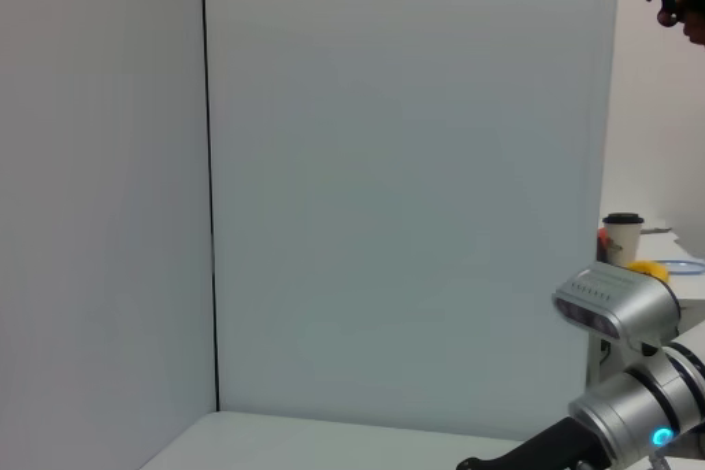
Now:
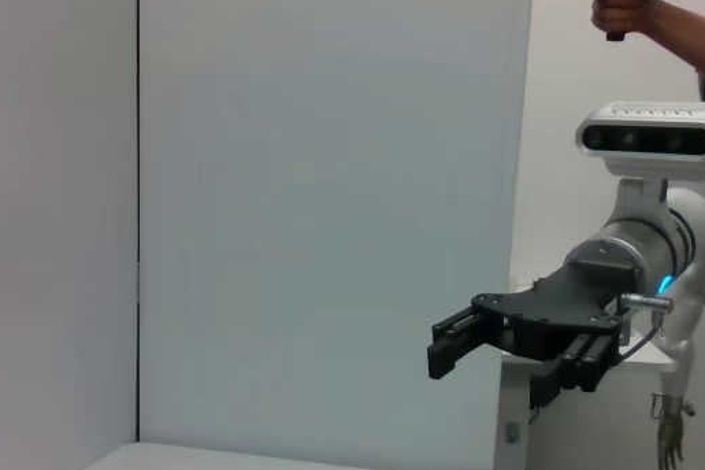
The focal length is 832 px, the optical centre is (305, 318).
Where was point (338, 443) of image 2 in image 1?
[426, 409]
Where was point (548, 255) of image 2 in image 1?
[622, 191]
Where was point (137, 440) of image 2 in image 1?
[218, 408]
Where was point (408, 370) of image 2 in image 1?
[499, 335]
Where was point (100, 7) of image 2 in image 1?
out of view
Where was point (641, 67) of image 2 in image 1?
out of view
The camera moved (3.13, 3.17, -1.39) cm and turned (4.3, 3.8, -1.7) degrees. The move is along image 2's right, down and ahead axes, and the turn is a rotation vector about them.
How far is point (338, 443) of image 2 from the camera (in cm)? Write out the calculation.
Same point in image 1: (426, 409)
Lens distortion: small
With the camera's turn undone = (426, 409) rotated by (-4.3, -3.8, 1.7) degrees = (367, 475)
Disparity in y = 475 − 443 = 32 px
Pixels from centre = 475 − 318 = 157 px
Depth = (focal length × move down − pixels from centre × move ahead) ÷ disparity = (832 × 3.17 − 157 × (-1.39)) ÷ 32 = (2637.44 − (-218.23)) ÷ 32 = 2855.67 ÷ 32 = 89.2 cm
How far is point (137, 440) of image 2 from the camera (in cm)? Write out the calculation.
Same point in image 1: (218, 408)
Lens distortion: small
With the camera's turn undone = (218, 408) rotated by (-4.3, -3.8, 1.7) degrees = (157, 469)
Disparity in y = 469 − 440 = 29 px
Pixels from centre = 469 − 318 = 151 px
Depth = (focal length × move down − pixels from centre × move ahead) ÷ disparity = (832 × 3.17 − 151 × (-1.39)) ÷ 29 = (2637.44 − (-209.89)) ÷ 29 = 2847.33 ÷ 29 = 98.2 cm
